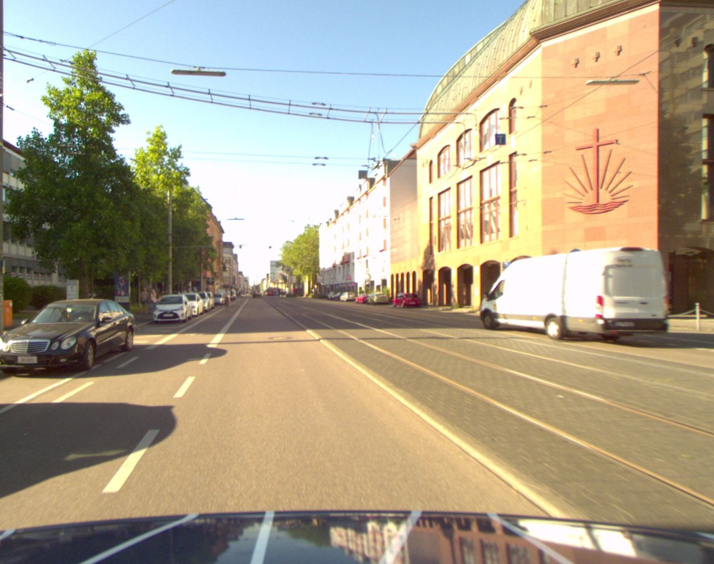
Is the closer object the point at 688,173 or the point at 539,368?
the point at 539,368

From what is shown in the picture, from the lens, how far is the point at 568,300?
46.7 ft

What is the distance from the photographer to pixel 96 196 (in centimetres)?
2043

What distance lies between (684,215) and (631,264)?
643 inches

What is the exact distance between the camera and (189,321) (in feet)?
76.3

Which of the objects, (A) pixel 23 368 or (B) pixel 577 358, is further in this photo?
(B) pixel 577 358

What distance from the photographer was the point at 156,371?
28.1 feet

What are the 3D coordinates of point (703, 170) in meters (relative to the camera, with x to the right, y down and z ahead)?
(16.78, -5.56, 25.97)

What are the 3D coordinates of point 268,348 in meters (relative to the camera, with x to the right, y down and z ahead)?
(-2.58, 1.88, 11.83)

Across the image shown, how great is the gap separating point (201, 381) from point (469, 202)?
32.4m

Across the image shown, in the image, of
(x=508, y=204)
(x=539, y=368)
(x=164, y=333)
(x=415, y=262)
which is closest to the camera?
(x=539, y=368)

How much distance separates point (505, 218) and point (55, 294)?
30840mm

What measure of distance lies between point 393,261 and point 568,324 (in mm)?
41792

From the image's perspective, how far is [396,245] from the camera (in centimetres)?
5582

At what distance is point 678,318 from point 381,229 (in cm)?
4670

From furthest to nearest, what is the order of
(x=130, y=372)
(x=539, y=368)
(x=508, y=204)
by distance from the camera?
(x=508, y=204) > (x=539, y=368) > (x=130, y=372)

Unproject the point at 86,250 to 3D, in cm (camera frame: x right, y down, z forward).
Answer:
(-1378, -163, 1977)

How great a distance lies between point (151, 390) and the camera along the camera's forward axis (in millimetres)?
6913

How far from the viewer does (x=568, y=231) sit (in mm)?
26858

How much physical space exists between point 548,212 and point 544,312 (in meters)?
13.8

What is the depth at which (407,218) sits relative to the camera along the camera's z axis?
56.2 metres

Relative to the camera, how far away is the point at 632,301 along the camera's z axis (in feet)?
40.5

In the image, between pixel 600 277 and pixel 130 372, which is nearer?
pixel 130 372
